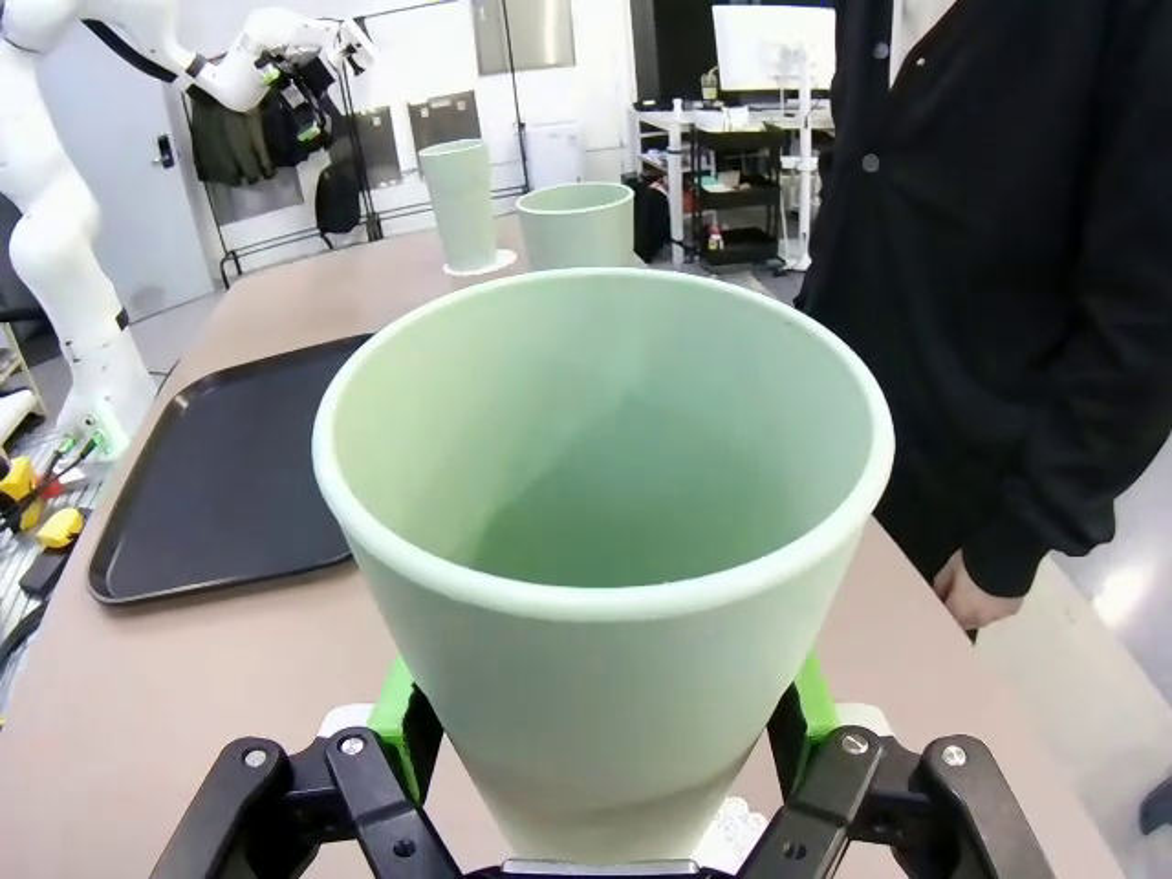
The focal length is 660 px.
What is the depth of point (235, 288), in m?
0.92
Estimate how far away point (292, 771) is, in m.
0.09
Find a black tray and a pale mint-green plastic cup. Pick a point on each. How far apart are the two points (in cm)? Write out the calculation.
Black tray: pixel (217, 508), depth ≈ 46.1 cm
Pale mint-green plastic cup: pixel (575, 224), depth ≈ 43.8 cm
Gap across the image ≈ 34.4 cm
Depth gap = 46.1 - 43.8 = 2.3 cm
Distance = sqrt(gap across the image^2 + depth gap^2) = sqrt(34.4^2 + 2.3^2) = 34.5 cm
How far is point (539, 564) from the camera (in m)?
0.14
